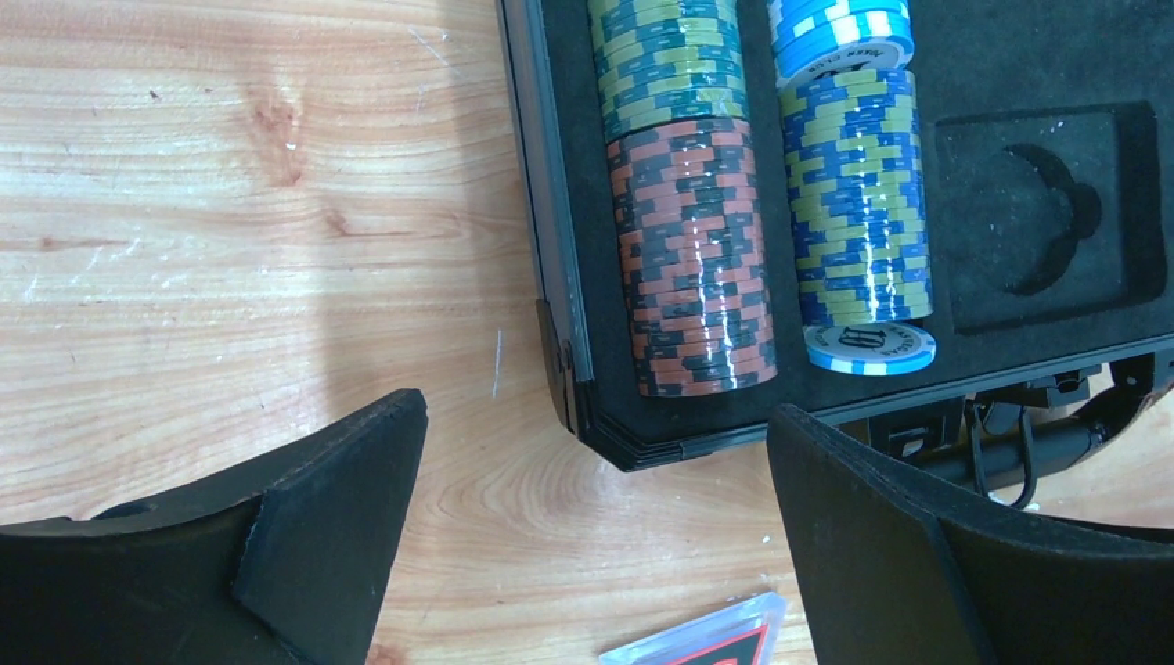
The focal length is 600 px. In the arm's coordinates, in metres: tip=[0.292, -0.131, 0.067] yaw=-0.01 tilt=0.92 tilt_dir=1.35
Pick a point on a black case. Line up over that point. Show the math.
Black case: pixel (1041, 69)
Going straight down, the gripper lands at: (587, 409)
Gap right in the image ≈ 0.145 m
Gap up in the image ≈ 0.107 m
Image right, in the arm's axes = (cos(yaw), sin(yaw)) = (cos(-0.01), sin(-0.01)) = (1.000, -0.010)
Image up, in the arm's axes = (-sin(yaw), cos(yaw)) = (0.010, 1.000)
Move = gap right × image right + gap up × image up = 0.145 × (1.000, -0.010) + 0.107 × (0.010, 1.000) = (0.146, 0.106) m
Goal = tip + move = (0.292, -0.131) + (0.146, 0.106) = (0.438, -0.025) m
Distance to move = √(0.146² + 0.106²) = 0.180 m
Already lined up (within 0.02 m)? 0.180 ≥ 0.02, so no
